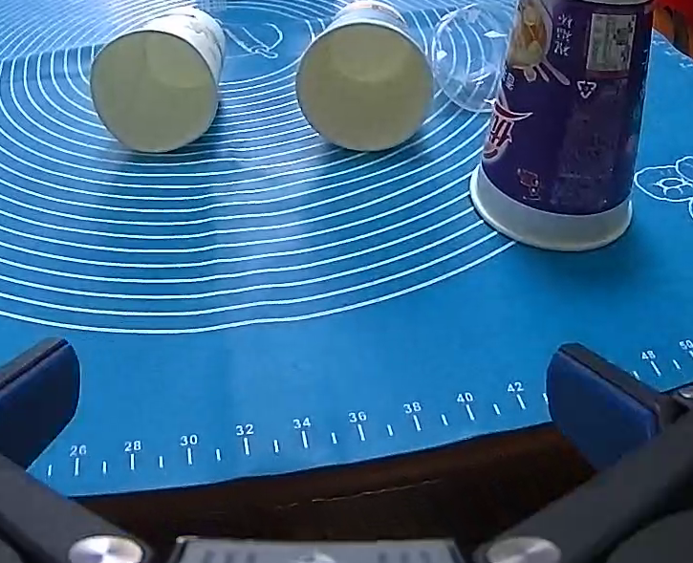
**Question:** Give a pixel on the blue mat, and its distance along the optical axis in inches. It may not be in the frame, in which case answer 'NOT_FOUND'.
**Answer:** column 221, row 280, 12.0in

